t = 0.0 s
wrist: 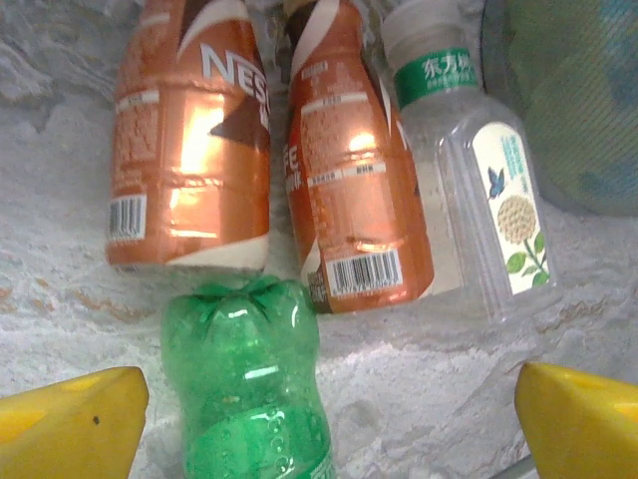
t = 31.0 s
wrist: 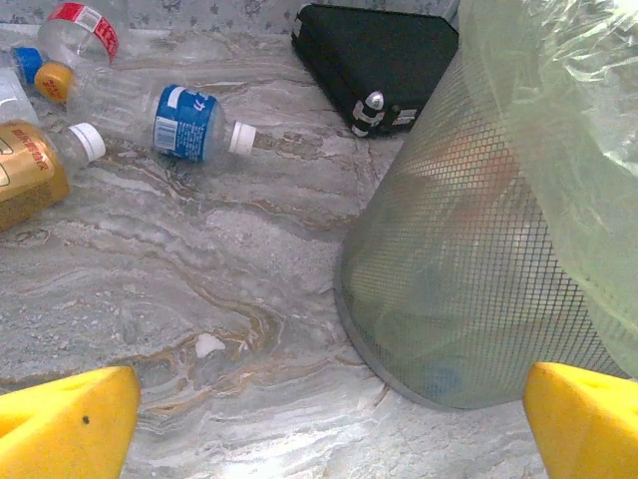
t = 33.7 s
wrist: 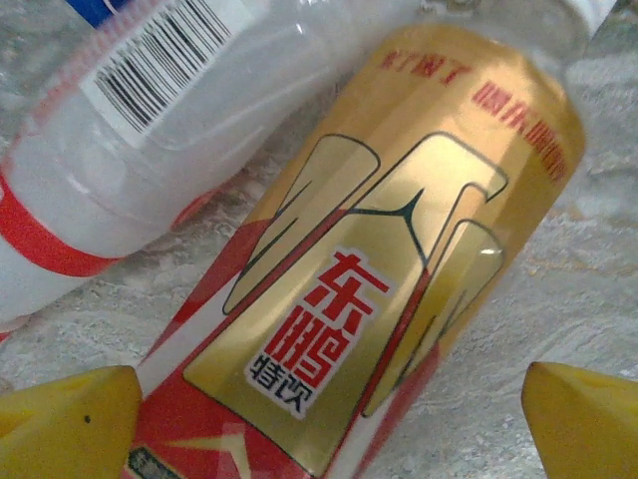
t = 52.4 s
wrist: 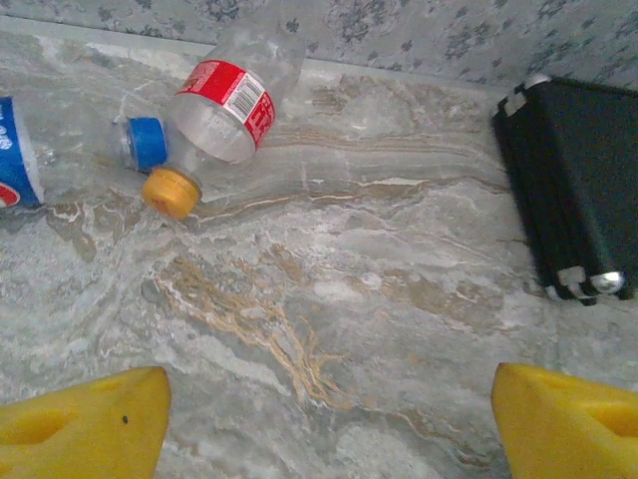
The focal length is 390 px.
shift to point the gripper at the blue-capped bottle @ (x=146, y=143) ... 110mm left; 24mm up
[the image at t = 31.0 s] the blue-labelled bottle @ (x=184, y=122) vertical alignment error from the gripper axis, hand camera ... 17mm up
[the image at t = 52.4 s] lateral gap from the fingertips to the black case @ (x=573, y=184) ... 209mm right
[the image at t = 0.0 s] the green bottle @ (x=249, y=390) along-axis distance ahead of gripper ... 35mm
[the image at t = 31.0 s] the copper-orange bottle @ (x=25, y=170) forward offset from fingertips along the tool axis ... 190mm
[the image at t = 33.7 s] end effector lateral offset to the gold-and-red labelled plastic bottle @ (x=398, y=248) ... 15mm right
